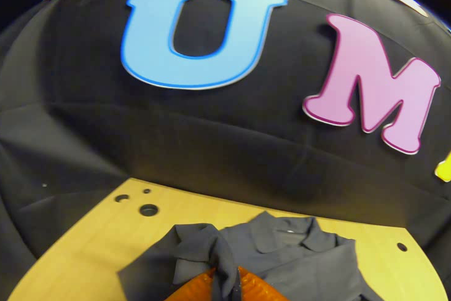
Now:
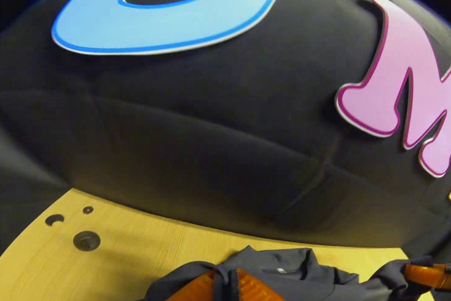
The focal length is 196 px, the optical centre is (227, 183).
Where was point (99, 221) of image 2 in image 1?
[155, 199]
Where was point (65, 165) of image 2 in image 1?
[127, 160]
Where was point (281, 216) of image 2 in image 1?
[286, 188]
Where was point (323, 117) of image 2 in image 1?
[298, 117]
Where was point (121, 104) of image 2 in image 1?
[179, 118]
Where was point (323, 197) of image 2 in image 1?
[311, 171]
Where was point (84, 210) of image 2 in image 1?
[143, 191]
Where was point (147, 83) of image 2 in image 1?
[194, 106]
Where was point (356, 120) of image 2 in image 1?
[319, 118]
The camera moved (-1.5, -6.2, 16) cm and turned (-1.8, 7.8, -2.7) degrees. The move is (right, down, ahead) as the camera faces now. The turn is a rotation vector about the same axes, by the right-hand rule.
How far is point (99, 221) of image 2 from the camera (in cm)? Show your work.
Match in image 1: (155, 199)
Lens distortion: too large to triangulate
Depth ≈ 32.6 cm
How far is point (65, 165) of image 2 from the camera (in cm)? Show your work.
Match in image 1: (127, 160)
Lens distortion: too large to triangulate
Depth ≈ 28.7 cm
